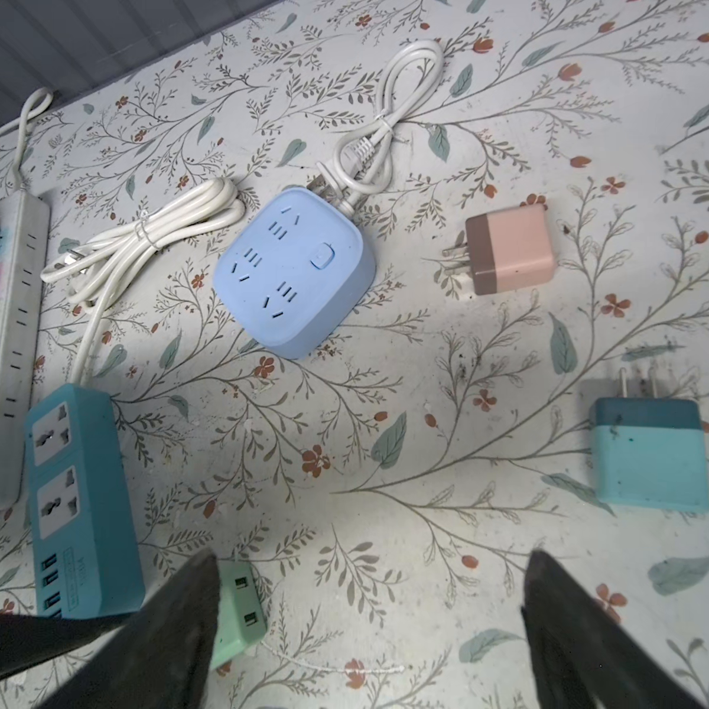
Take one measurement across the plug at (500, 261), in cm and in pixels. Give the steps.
Real span ≈ 4.4 cm
Edges: (490, 213), (506, 290)
Apparent span = √((506 - 490)² + (290 - 213)²) = 79 px
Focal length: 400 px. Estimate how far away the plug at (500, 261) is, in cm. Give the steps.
Distance from the camera = focal length × real span / apparent span = 400 × 4.4 / 79 = 22.3 cm
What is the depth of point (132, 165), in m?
0.42
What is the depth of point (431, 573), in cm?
21.0
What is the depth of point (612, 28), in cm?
28.3
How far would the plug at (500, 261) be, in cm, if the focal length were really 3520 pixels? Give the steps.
Distance from the camera = focal length × real span / apparent span = 3520 × 4.4 / 79 = 196.1 cm
